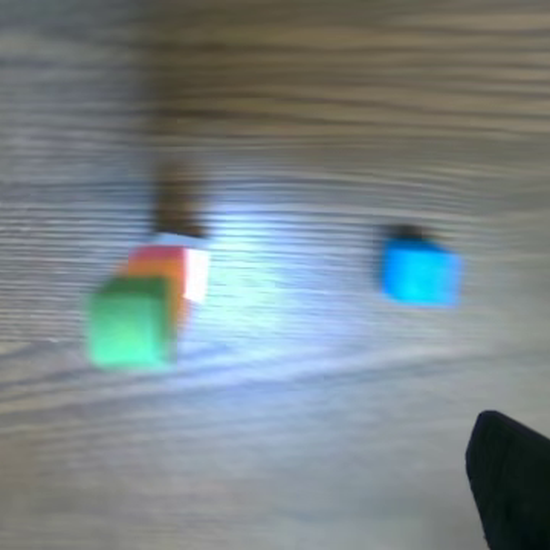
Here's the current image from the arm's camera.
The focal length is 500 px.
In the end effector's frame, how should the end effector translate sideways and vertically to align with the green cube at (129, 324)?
Left 34 mm, down 21 mm

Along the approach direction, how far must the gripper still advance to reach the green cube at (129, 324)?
Roughly 71 mm

